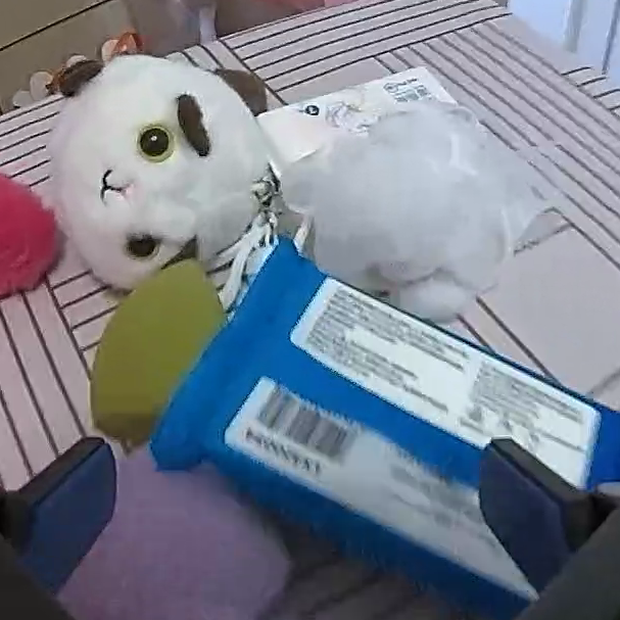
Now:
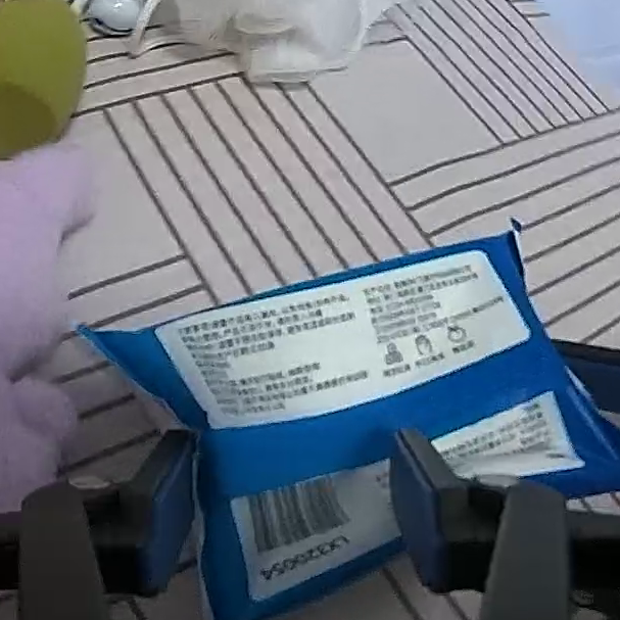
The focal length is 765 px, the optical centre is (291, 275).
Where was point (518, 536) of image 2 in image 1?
on the gripper
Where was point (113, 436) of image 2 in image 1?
out of view
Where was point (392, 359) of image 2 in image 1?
hidden
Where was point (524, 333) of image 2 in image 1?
out of view
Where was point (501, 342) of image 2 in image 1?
out of view
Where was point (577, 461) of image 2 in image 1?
out of view
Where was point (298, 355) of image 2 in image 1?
out of view
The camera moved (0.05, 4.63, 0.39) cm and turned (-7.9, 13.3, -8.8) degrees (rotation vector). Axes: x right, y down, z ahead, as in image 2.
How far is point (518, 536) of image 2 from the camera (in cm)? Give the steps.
Same point in image 1: it moves with the camera, so can't triangulate
Depth ≈ 8.8 cm
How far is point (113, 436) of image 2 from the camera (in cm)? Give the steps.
Same point in image 1: out of view, so can't triangulate
Depth ≈ 17.6 cm
